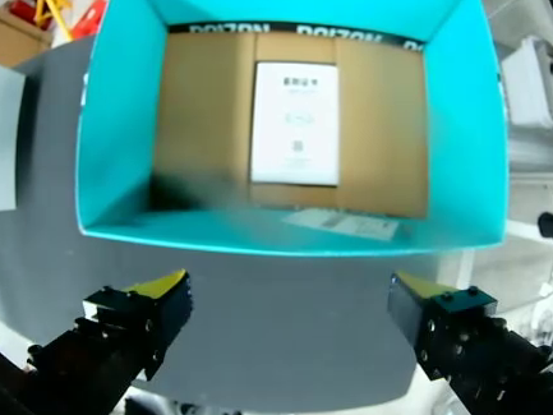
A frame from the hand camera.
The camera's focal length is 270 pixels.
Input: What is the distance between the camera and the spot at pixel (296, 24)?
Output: Roughly 29.9 centimetres.
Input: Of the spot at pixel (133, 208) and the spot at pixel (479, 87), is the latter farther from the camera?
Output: No.
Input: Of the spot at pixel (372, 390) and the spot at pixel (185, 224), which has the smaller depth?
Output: The spot at pixel (185, 224).
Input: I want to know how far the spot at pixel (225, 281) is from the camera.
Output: Roughly 36.6 centimetres.
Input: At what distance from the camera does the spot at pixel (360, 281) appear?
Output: Roughly 35.9 centimetres.
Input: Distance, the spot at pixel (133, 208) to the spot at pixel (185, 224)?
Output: Roughly 9.2 centimetres.
